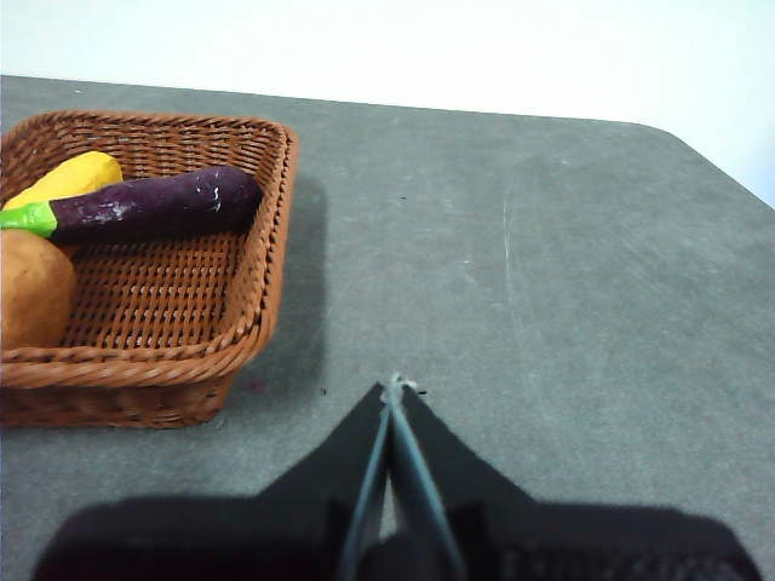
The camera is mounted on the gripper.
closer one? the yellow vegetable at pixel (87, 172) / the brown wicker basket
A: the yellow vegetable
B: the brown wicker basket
B
